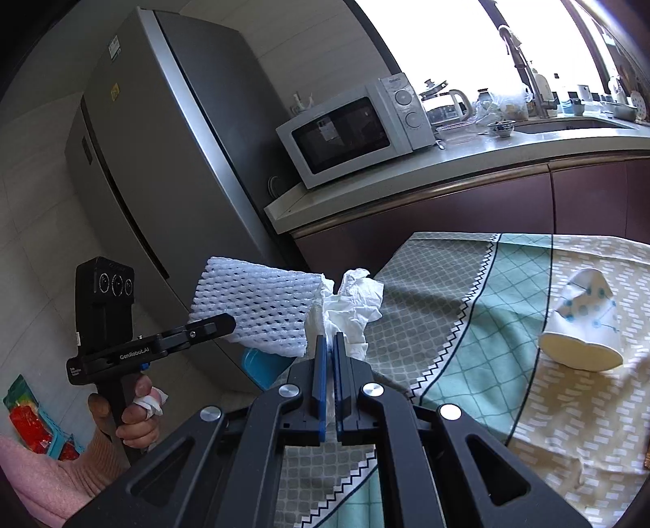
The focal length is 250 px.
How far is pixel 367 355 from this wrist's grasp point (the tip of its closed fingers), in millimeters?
137

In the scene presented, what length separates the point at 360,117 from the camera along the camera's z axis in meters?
0.600

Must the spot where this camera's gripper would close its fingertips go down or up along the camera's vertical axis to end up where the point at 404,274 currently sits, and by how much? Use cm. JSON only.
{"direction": "up", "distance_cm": 4.7}

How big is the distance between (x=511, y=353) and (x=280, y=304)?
20.8cm

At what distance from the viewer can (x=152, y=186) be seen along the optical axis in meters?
0.599

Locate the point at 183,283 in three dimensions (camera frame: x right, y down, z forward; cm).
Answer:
(-53.4, 0.8, 82.1)

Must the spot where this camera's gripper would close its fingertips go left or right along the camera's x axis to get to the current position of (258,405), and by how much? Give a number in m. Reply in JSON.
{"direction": "left", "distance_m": 0.023}

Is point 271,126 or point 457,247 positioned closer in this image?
point 457,247

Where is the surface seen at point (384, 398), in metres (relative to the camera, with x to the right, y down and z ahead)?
(0.019, 0.038, 0.073)

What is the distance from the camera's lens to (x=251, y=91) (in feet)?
2.411

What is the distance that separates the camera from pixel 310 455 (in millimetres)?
181

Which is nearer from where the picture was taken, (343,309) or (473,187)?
(343,309)

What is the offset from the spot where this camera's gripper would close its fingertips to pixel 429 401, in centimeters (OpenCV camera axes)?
(8.1, 6.0, 4.2)

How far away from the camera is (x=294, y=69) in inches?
32.12

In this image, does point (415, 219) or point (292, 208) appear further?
point (292, 208)

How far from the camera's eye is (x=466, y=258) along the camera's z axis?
30.0 cm

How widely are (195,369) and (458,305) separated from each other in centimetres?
155.1

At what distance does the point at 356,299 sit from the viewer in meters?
0.150

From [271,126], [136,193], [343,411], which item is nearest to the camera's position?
[343,411]

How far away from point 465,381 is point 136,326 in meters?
1.410

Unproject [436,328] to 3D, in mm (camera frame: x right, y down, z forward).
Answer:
(115, 49, 239)

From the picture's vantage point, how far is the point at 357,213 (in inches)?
23.09

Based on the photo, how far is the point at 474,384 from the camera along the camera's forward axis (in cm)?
16.9

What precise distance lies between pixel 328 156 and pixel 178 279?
0.690 metres

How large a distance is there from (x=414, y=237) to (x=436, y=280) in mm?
139

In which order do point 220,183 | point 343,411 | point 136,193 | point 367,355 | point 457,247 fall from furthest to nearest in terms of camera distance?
point 136,193 → point 220,183 → point 457,247 → point 367,355 → point 343,411

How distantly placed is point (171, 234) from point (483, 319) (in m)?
0.843
